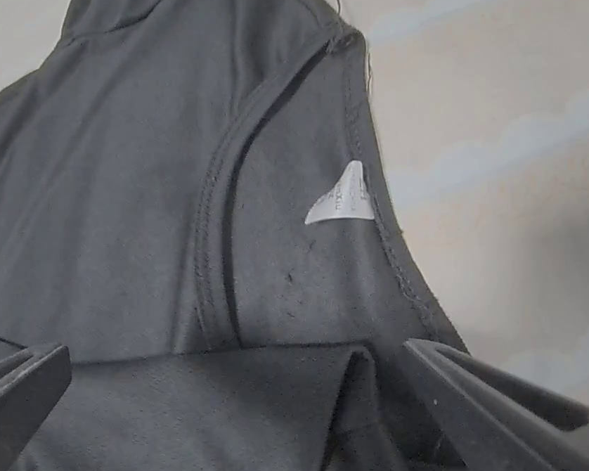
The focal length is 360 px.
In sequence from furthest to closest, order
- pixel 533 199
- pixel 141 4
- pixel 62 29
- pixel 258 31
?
pixel 62 29 > pixel 141 4 > pixel 258 31 > pixel 533 199

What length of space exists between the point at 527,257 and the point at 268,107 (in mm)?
117

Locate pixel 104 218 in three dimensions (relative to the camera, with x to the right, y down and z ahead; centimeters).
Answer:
(-9.7, -0.7, 17.1)

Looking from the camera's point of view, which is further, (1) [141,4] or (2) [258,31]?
(1) [141,4]

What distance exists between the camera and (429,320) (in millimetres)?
119

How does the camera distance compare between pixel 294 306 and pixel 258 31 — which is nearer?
pixel 294 306

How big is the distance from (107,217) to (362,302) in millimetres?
129

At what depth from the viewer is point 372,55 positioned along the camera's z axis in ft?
0.503

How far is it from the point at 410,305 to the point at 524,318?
38mm

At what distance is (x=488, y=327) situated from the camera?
0.116 metres

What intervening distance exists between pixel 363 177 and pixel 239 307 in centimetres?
6.7

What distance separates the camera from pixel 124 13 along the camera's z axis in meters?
0.202

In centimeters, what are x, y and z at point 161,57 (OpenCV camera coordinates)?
(-7.7, -10.4, 18.7)

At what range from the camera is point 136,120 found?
0.182m

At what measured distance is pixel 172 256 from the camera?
0.496 ft

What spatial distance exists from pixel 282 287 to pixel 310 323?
0.056ft

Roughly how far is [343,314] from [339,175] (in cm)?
5.1

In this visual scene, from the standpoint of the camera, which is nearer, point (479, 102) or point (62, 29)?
point (479, 102)

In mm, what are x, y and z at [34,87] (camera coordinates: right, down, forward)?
(-201, -110, 221)

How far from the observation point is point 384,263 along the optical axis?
4.97 inches

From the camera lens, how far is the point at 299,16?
160 millimetres

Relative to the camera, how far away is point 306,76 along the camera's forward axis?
0.512ft

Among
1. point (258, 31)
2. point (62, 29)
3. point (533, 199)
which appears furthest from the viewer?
point (62, 29)
